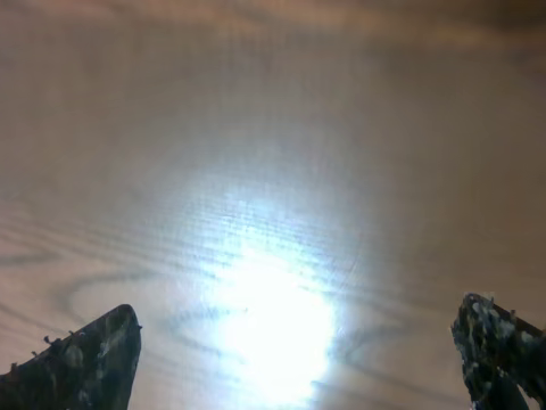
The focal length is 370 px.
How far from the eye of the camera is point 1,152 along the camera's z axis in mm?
293

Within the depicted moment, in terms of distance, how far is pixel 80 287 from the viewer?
312 mm

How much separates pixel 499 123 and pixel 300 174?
0.125 metres

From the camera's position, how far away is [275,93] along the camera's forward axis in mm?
237

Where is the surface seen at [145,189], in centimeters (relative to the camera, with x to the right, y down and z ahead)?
(-9.4, -1.1, 27.5)

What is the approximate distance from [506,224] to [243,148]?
0.580ft

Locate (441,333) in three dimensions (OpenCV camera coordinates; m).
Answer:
(0.119, 0.090, 0.254)

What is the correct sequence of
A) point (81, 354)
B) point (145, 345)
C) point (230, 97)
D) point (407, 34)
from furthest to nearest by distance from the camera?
point (145, 345) → point (230, 97) → point (407, 34) → point (81, 354)

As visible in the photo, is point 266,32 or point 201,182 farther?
point 201,182

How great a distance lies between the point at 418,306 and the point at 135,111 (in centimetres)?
24.0

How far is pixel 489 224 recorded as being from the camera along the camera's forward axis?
22.9cm

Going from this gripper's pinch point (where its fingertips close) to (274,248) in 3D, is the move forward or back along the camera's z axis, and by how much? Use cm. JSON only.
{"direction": "forward", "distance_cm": 17.0}

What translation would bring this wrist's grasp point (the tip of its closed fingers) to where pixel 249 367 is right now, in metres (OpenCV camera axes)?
(-0.022, 0.095, 0.201)

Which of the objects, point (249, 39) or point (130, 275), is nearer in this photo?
point (249, 39)

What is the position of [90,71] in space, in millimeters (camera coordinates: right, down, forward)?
(-127, -93, 260)

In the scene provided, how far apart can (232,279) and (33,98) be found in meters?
0.198

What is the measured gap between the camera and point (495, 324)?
0.080 metres

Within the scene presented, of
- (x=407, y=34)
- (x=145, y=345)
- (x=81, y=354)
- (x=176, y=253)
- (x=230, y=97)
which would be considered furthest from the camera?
(x=145, y=345)

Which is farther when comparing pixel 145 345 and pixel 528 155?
pixel 145 345

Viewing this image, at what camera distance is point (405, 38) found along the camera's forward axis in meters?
0.213

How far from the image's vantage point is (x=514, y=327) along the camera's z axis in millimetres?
78

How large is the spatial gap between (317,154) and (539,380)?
190 mm

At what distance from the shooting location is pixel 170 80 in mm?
250

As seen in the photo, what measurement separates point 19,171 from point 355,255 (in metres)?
0.265

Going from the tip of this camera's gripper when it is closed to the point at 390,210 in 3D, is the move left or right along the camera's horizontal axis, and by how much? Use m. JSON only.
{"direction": "right", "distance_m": 0.074}

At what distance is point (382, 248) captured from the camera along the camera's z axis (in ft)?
0.814

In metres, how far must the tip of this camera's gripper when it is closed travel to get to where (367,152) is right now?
0.166
